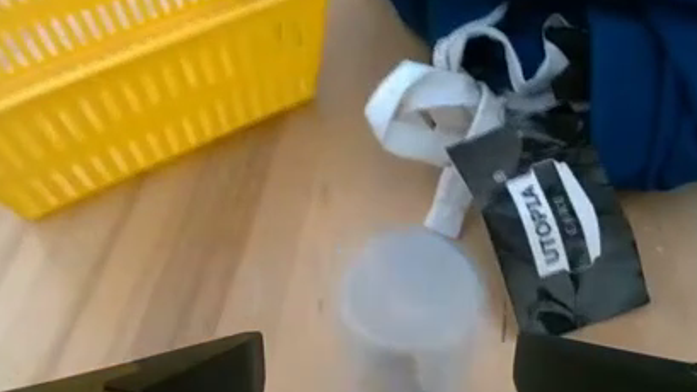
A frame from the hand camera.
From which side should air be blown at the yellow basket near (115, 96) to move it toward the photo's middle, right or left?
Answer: left
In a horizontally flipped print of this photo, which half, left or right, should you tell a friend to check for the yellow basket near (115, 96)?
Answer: right
